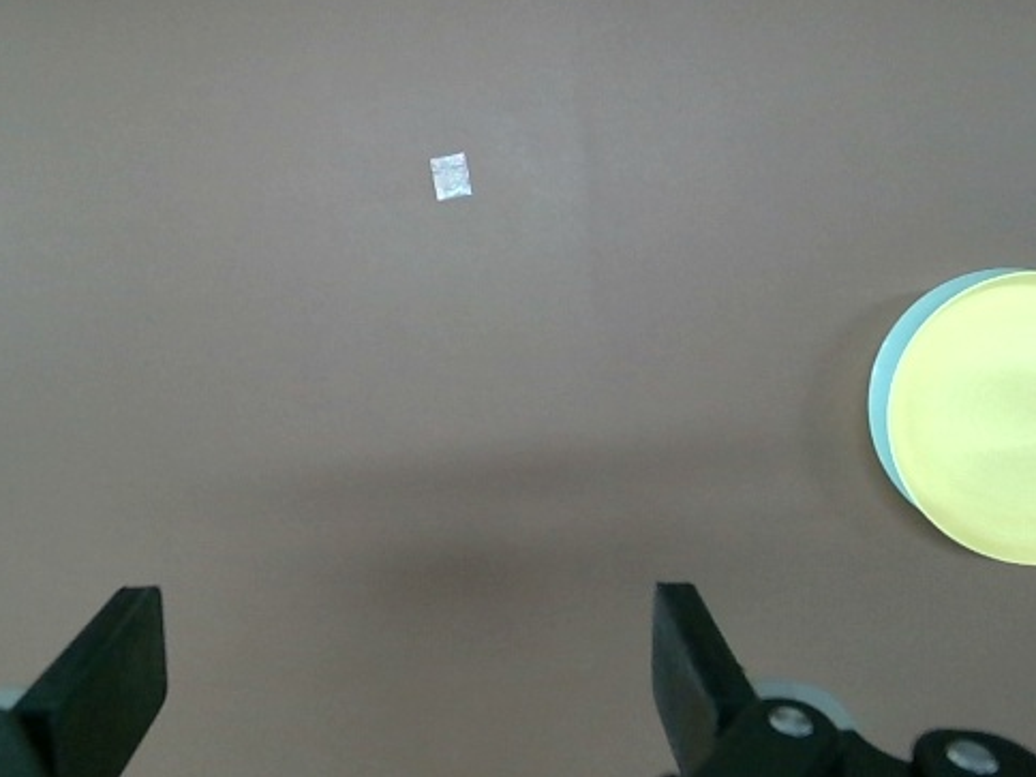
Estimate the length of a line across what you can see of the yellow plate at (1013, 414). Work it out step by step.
Physical size ≈ 18.6 cm
Edge pixels: (1013, 275), (1013, 561)
Size in pixels = 561 − 275 = 286 px
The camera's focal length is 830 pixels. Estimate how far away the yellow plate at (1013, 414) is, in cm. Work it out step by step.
Distance from the camera = focal length × physical size ÷ size in pixels = 830 × 18.6 ÷ 286 = 54.0 cm
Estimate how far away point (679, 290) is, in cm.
55.6
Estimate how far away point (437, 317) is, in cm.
56.6
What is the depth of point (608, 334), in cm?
55.9
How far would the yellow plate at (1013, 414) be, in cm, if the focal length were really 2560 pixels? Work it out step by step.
Distance from the camera = focal length × physical size ÷ size in pixels = 2560 × 18.6 ÷ 286 = 166.5 cm
